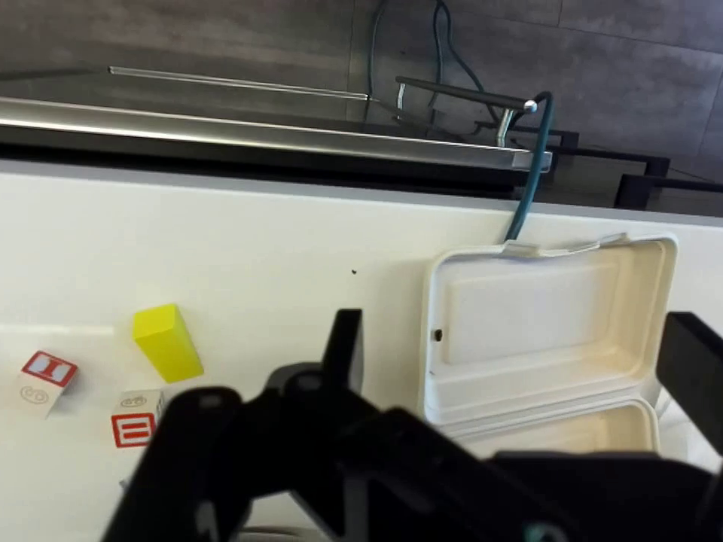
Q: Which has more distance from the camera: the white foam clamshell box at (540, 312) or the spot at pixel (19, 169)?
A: The white foam clamshell box at (540, 312)
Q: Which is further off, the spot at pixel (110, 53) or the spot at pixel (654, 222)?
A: The spot at pixel (110, 53)
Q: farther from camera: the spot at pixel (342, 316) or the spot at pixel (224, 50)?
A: The spot at pixel (224, 50)
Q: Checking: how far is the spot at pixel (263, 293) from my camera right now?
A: 16.6 inches
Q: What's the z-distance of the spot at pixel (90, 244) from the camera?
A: 15.5 inches
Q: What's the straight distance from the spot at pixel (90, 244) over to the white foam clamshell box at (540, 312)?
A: 13.4 inches
